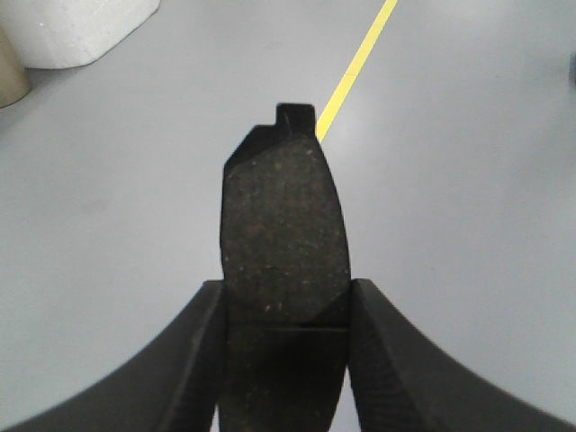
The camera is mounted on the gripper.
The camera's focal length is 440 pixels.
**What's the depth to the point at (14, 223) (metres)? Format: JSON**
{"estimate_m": 1.47}

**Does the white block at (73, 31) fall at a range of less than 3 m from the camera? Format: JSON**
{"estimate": true}

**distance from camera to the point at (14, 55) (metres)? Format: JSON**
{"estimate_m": 1.81}

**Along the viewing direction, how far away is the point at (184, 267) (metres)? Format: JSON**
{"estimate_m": 1.29}

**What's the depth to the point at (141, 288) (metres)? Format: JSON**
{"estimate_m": 1.26}

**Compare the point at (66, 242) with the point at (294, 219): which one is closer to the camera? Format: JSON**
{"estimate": "point at (294, 219)"}

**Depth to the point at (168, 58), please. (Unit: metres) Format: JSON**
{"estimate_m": 2.04}

